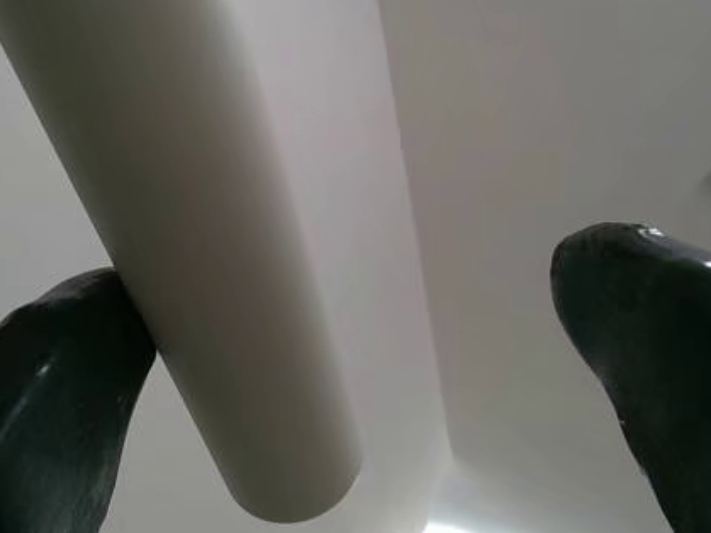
I'd like the distance from the camera to the leg at [173, 165]. I need it in metres.
0.073 metres.

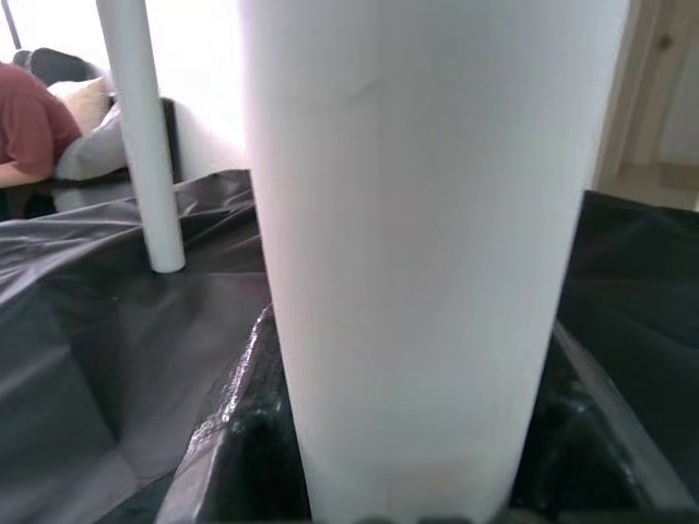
I'd like the distance from the camera to the spot at pixel [402, 214]. I need it in metres.
0.051 metres.

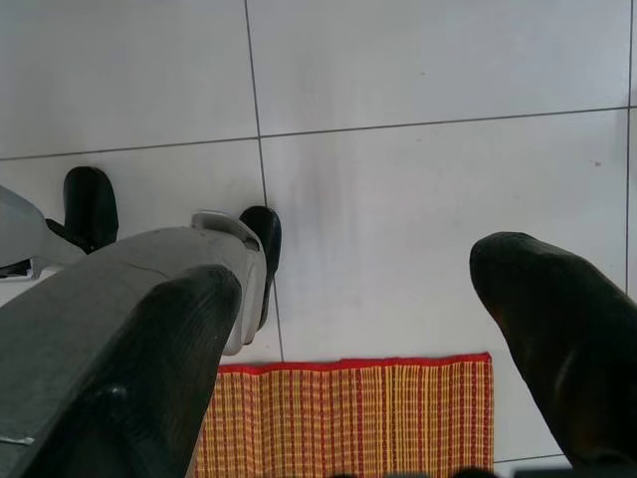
I'd like the distance from the camera to the red-and-yellow woven mat at [348, 419]. I need it in metres.
0.654 metres.

